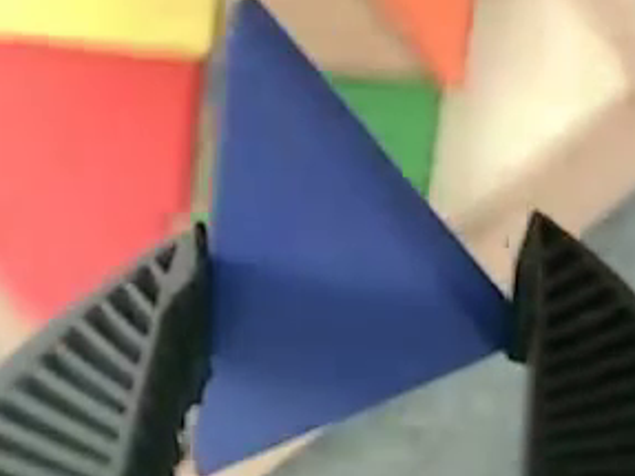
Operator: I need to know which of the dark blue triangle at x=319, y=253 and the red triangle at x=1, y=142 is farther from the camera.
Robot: Probably the red triangle.
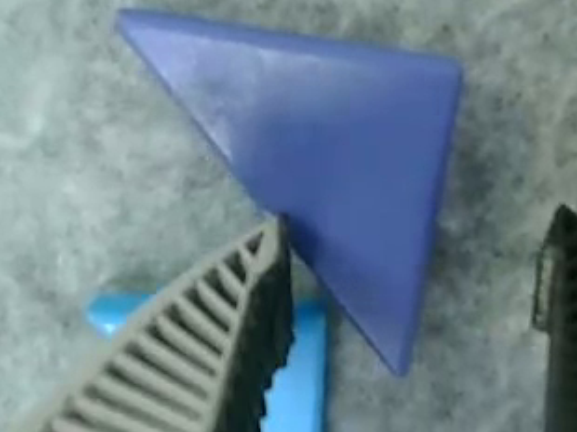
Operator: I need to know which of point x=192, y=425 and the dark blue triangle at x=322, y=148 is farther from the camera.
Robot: Probably the dark blue triangle at x=322, y=148.
